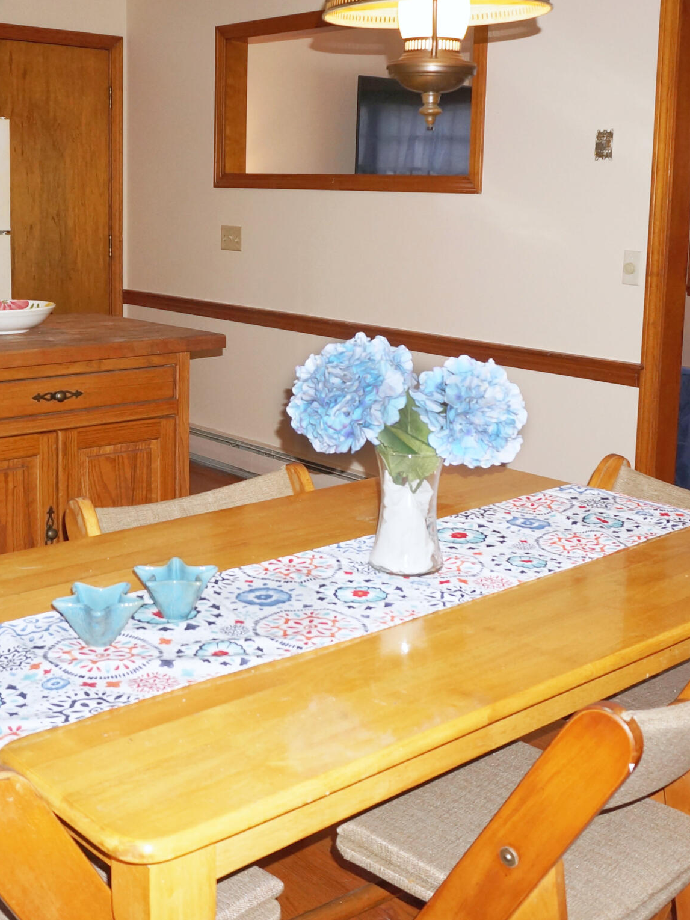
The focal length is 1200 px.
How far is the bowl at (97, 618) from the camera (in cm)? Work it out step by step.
Edge pixels: (74, 631), (128, 583)
Physical span: about 10.0 cm
Span in the image = sqrt((128 - 74)^2 + (631 - 583)^2) = 72 px
Depth = focal length * physical span / span in the image = 1200 * 10.0 / 72 = 166.7 cm
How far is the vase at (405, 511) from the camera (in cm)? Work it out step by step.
Edge pixels: (435, 457), (426, 573)
Physical span: about 19.7 cm
Span in the image = sqrt((435 - 426)^2 + (573 - 457)^2) = 116 px
Depth = focal length * physical span / span in the image = 1200 * 19.7 / 116 = 203.8 cm
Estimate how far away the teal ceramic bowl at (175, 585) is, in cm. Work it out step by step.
Edge pixels: (133, 570), (216, 570)
Physical span: about 12.3 cm
Span in the image = 216 - 133 = 83 px
Depth = focal length * physical span / span in the image = 1200 * 12.3 / 83 = 177.8 cm
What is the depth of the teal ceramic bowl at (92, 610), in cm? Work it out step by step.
Edge pixels: (73, 629), (127, 582)
Physical span: about 9.9 cm
Span in the image = sqrt((127 - 73)^2 + (629 - 582)^2) = 72 px
Depth = focal length * physical span / span in the image = 1200 * 9.9 / 72 = 165.0 cm
